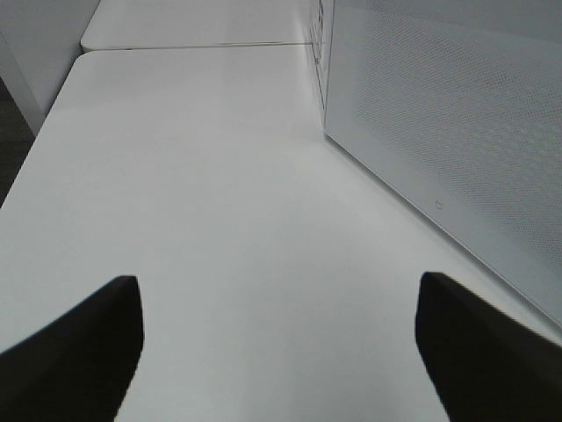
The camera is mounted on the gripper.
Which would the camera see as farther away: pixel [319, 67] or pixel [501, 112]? pixel [319, 67]
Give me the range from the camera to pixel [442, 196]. 411 mm
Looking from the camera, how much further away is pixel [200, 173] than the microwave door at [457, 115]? 156 mm
